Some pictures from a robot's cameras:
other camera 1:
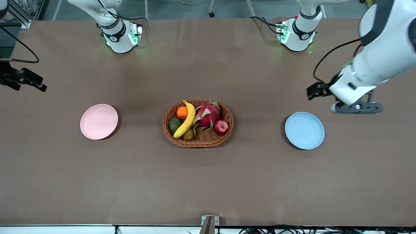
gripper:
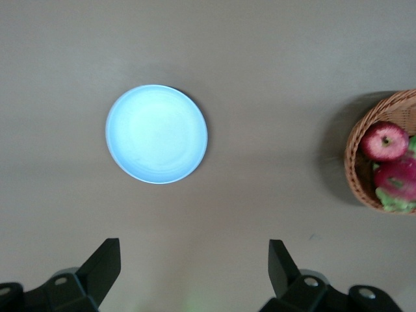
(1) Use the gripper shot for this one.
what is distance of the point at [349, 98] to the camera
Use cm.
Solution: 50.3 cm.
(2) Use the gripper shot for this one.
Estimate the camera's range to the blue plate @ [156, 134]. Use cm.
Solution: 52.0 cm.
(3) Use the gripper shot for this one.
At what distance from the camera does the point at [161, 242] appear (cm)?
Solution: 59.1 cm.
